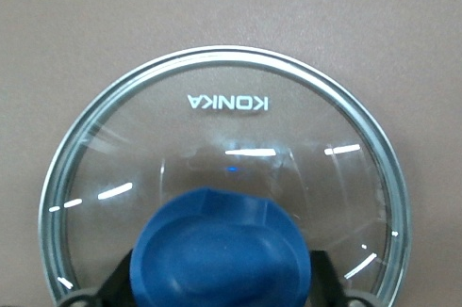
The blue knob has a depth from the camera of 123 millimetres.
